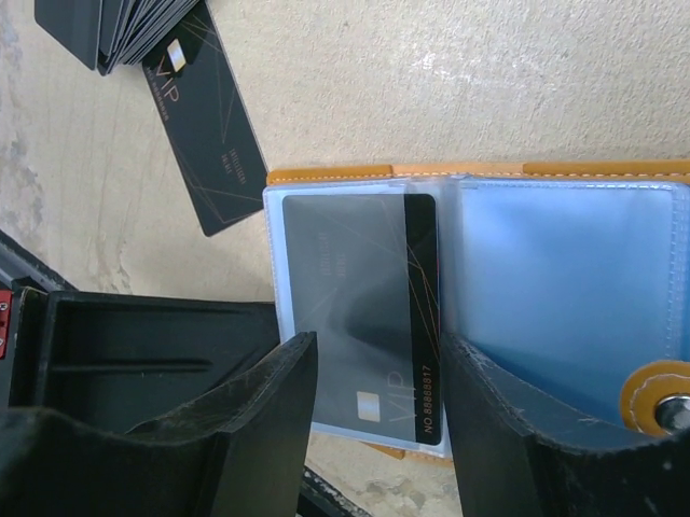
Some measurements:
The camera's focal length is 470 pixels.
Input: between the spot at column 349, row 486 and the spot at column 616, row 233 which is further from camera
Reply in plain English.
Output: It would be the spot at column 349, row 486.
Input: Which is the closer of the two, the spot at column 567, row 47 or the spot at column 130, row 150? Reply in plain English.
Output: The spot at column 567, row 47 is closer.
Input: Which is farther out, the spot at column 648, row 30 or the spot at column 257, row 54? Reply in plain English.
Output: The spot at column 257, row 54 sits farther back.
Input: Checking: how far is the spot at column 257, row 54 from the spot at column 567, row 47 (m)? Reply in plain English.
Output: About 0.111 m.
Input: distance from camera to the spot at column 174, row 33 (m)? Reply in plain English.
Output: The depth is 0.202 m.
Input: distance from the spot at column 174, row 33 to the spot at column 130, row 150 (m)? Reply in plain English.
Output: roughly 0.069 m
